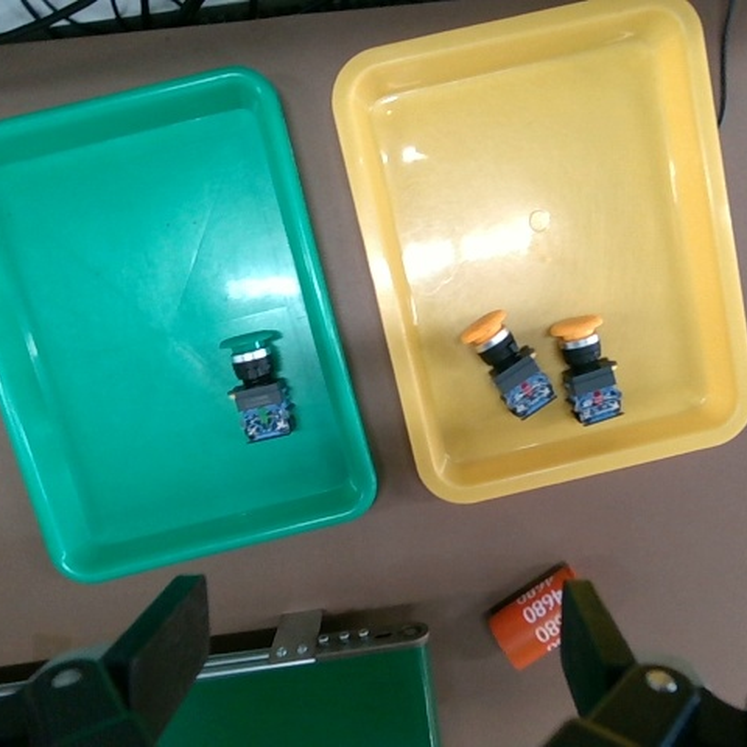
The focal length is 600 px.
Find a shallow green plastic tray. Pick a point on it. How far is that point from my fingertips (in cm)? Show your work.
Where the fingertips would meet: at (390, 595), depth ≈ 16.4 cm
Shallow green plastic tray: at (123, 232), depth ≈ 44.3 cm
Ahead = object depth - fingertip depth = 44.3 - 16.4 = 27.9 cm
Right of the fingertips ≈ -21.6 cm
Down from the fingertips ≈ -16.6 cm
Total distance = sqrt(ahead^2 + right^2 + down^2) = sqrt(27.9^2 + (-21.6)^2 + (-16.6)^2) = 39.0 cm
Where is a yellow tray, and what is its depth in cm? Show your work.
Position in the image: (536, 170)
Edges: (375, 286), (727, 206)
Size in pixels = sqrt((727 - 375)^2 + (286 - 206)^2) = 361 px
Real size ≈ 26.2 cm
Distance = focal length * real size / size in pixels = 600 * 26.2 / 361 = 43.5 cm
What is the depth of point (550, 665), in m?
0.505
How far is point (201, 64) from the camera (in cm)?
43.2
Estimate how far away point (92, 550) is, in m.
0.465
